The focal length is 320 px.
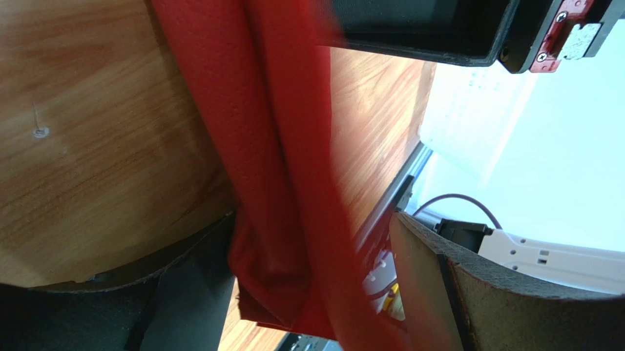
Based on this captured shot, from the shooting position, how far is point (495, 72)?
0.34 metres

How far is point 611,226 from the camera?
0.61m

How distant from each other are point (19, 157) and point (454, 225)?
439 mm

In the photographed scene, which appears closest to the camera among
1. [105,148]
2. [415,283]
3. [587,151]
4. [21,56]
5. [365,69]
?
[21,56]

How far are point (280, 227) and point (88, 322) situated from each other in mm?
70

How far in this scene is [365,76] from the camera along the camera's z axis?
0.733 feet

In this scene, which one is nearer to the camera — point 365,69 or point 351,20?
point 351,20

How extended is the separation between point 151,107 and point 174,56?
0.02 meters

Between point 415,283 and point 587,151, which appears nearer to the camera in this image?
point 415,283

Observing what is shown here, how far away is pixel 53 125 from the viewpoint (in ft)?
0.24

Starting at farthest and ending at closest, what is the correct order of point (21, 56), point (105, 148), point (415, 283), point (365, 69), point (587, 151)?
point (587, 151)
point (365, 69)
point (415, 283)
point (105, 148)
point (21, 56)

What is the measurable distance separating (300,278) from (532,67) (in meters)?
0.10

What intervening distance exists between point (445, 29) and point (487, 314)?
8.4cm

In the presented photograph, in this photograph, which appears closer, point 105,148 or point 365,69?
point 105,148

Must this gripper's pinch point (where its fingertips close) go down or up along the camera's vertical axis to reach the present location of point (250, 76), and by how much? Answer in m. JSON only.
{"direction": "up", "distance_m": 0.048}

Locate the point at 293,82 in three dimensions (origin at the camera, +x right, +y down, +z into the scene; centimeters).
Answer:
(-0.7, -2.7, 9.0)

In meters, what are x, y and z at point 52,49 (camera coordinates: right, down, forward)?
(-0.058, -0.029, 0.069)

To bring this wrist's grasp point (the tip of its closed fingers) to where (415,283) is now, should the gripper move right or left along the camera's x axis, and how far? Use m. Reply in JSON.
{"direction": "right", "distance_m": 0.035}

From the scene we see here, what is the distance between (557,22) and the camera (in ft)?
0.26

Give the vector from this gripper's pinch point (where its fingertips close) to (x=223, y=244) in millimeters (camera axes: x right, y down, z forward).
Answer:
(-34, 6, -30)

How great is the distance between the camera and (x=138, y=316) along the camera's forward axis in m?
0.06

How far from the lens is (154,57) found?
0.292ft

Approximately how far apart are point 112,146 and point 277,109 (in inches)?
1.87

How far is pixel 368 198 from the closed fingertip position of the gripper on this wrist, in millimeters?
219

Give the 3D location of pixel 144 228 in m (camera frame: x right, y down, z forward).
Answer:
(-0.059, 0.017, 0.108)

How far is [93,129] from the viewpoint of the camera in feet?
0.27

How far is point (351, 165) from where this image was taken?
0.27 m
